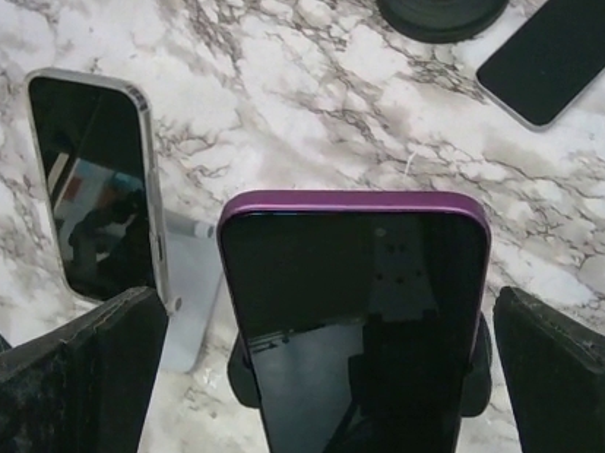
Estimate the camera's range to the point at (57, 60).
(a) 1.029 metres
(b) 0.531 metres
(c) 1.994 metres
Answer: (b)
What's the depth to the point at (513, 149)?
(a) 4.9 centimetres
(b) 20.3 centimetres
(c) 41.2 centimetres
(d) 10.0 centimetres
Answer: (c)
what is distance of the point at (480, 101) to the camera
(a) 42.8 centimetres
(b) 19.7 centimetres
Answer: (a)
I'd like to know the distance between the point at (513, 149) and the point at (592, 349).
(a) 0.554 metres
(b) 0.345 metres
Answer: (b)
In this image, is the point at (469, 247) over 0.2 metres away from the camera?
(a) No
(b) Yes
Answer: (a)
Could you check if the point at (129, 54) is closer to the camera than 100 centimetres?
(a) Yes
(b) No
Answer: (a)
